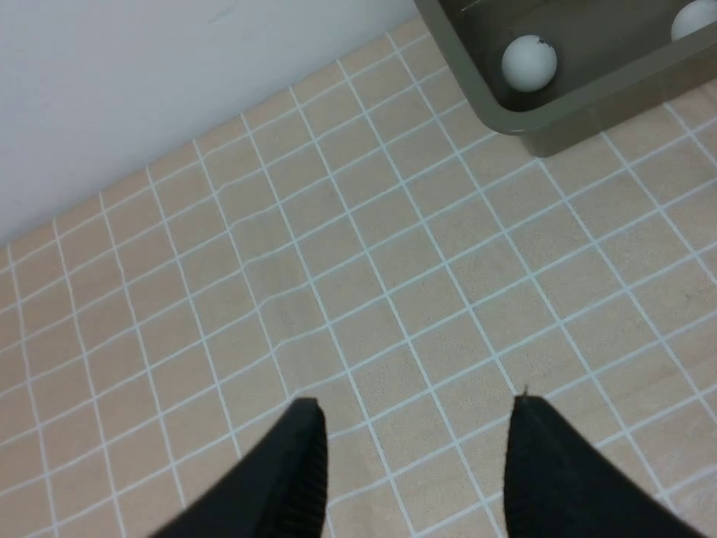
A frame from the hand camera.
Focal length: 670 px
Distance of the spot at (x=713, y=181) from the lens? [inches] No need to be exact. 17 in
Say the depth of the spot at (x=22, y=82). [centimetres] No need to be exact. 51 cm
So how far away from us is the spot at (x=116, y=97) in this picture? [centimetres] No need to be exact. 56 cm
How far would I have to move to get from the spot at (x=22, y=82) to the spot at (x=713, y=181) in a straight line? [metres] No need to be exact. 0.50 m
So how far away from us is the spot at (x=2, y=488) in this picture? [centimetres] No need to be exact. 52 cm
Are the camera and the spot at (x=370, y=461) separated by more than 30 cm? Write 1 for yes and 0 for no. 1
